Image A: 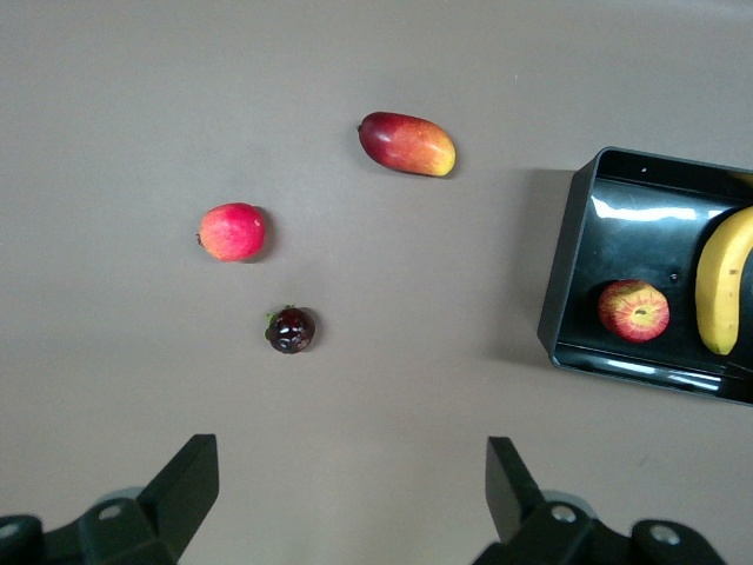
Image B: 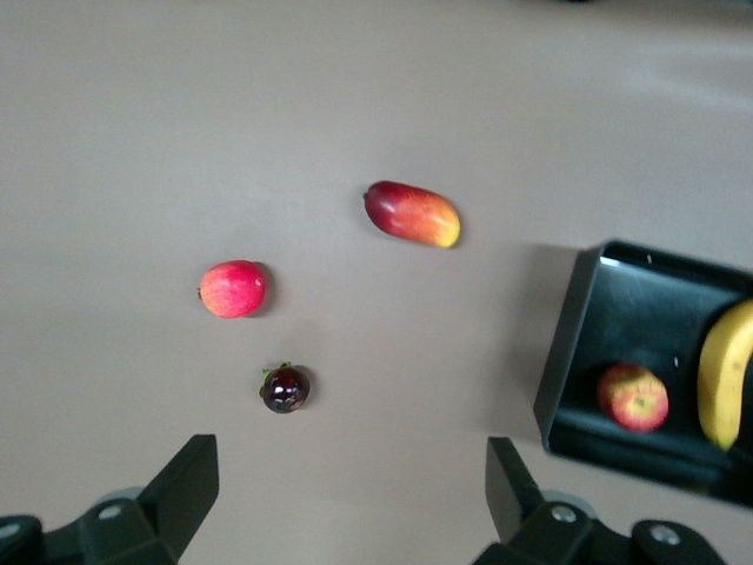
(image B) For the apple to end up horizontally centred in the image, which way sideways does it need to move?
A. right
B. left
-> B
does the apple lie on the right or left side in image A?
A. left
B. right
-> B
